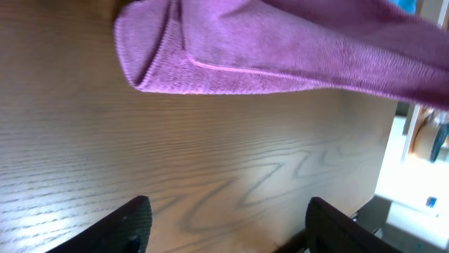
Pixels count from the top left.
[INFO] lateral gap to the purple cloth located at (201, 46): 1 inch left
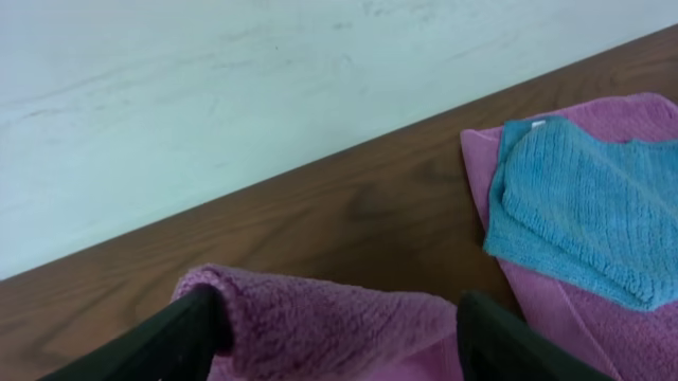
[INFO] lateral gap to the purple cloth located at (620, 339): 8 inches right
